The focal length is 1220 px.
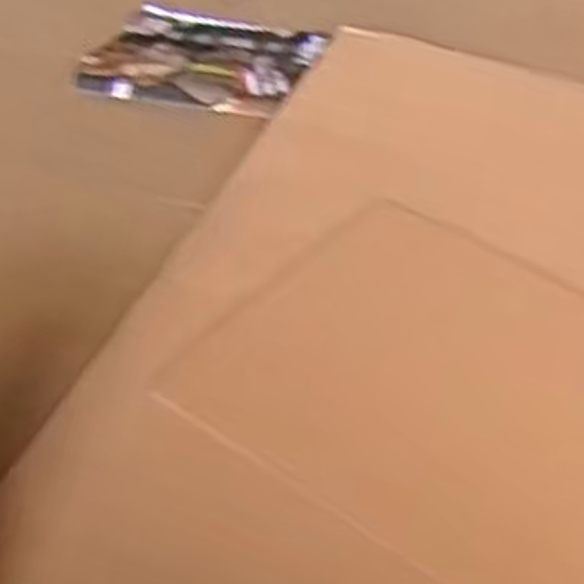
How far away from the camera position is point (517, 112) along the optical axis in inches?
41.14

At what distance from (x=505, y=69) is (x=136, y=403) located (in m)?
0.47

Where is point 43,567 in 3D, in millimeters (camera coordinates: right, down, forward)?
(-149, 167, 768)

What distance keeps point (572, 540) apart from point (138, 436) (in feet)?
0.98

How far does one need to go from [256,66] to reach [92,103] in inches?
5.85

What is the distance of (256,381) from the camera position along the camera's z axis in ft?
2.82

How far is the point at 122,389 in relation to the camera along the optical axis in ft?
2.77

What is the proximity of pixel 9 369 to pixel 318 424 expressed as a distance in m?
0.22

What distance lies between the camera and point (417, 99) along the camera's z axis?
104.6 centimetres

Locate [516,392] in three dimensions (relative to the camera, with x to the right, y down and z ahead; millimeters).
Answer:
(160, 72, 859)

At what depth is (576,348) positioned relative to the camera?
86.3 centimetres

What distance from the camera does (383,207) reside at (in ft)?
3.20

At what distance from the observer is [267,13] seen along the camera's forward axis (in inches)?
47.05

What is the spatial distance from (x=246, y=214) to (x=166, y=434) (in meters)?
0.21

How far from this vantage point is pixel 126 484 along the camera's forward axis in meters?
0.81

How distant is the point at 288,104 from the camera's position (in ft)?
3.49

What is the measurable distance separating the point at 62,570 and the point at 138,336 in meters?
0.17

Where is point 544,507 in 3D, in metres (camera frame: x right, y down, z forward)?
(0.173, 0.148, 0.824)
